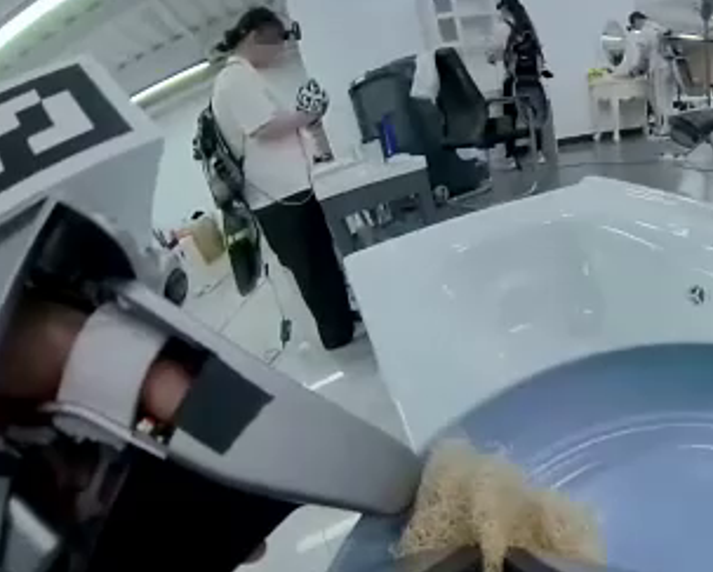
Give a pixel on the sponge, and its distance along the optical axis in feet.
(490, 502), 0.3 ft

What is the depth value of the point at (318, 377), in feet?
5.6 ft

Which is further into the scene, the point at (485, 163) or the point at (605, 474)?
the point at (485, 163)

